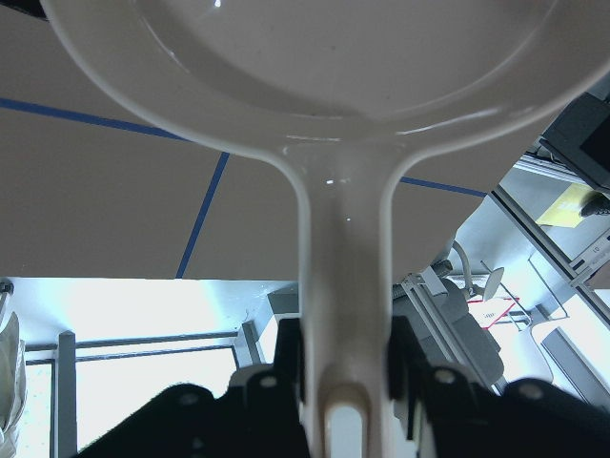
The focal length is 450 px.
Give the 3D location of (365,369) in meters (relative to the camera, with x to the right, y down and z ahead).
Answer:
(0.016, 0.042, 0.132)

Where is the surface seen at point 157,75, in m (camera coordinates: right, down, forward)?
(-0.056, -0.055, 0.161)

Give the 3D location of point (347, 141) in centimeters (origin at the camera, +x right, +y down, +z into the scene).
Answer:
(1.2, -2.9, 14.9)

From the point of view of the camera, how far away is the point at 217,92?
17.7 centimetres

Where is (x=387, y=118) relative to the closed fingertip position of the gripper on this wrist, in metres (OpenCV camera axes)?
(0.019, -0.083, 0.023)

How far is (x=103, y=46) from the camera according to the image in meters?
0.15

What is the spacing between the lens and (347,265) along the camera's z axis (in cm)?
13.6

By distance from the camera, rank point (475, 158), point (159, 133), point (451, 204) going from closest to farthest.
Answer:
1. point (159, 133)
2. point (475, 158)
3. point (451, 204)

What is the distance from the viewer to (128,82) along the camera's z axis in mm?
145

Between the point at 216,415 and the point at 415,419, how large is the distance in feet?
0.17

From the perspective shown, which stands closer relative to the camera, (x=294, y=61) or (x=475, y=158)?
(x=294, y=61)

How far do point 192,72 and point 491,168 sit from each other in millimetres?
642

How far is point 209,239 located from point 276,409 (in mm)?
545

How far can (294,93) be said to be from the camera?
0.607 feet

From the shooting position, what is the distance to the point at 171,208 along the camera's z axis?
1.806 ft

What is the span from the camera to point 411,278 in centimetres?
91.7

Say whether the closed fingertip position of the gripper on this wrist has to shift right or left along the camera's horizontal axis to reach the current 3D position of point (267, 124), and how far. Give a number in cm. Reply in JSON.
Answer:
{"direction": "left", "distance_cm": 2.8}

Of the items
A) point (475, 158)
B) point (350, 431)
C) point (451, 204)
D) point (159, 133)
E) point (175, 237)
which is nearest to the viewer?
point (350, 431)

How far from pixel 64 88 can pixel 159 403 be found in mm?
398

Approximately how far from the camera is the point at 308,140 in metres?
0.15

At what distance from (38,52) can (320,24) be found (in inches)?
12.47

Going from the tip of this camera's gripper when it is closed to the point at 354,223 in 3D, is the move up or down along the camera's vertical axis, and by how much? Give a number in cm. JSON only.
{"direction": "up", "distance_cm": 4.0}

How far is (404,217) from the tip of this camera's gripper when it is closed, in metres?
0.59

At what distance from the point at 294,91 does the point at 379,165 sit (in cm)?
6.4

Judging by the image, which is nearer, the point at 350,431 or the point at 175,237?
the point at 350,431

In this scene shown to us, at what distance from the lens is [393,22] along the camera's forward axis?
17.8 cm
